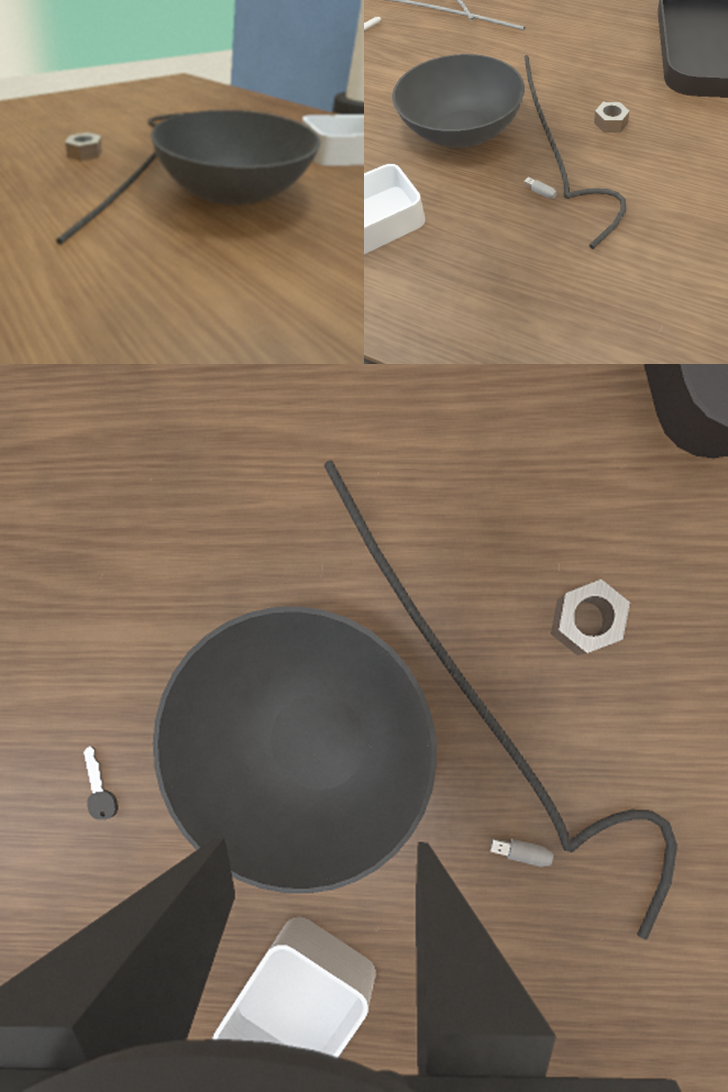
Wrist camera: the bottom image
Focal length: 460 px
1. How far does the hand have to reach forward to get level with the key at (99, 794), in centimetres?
About 19.0 cm, forward only.
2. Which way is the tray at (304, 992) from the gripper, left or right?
For the tray at (304, 992), it's left.
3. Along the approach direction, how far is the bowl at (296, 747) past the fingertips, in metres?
0.193 m more.
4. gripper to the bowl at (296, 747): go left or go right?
Should be left.
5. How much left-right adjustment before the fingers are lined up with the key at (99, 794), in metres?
Something like 0.200 m to the left.
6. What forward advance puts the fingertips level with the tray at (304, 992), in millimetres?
Approx. 132 mm.
